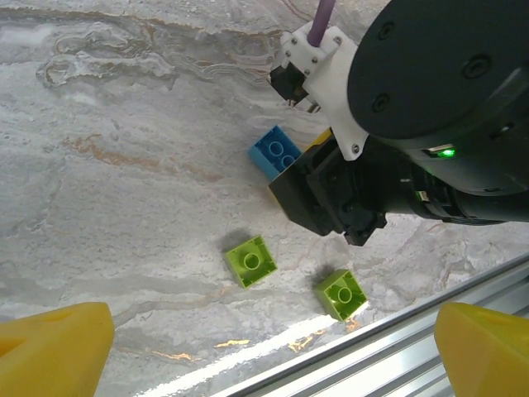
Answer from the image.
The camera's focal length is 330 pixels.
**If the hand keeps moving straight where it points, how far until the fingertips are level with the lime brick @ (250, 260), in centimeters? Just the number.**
14.8

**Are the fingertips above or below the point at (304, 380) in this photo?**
above

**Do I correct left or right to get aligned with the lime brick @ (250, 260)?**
left

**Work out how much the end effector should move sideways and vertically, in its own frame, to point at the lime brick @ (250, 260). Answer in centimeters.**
left: 1.7 / down: 8.8

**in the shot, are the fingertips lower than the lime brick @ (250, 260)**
yes

